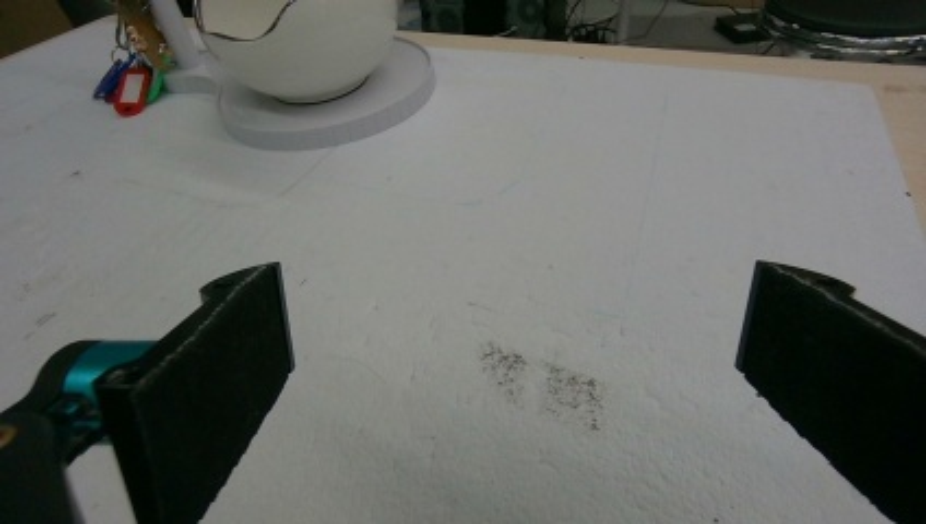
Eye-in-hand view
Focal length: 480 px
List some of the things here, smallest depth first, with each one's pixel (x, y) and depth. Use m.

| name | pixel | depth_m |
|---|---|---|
| white round bowl | [291, 51] | 0.286 |
| gray round base | [405, 81] | 0.349 |
| red key tag | [129, 99] | 0.383 |
| blue key tag | [112, 75] | 0.405 |

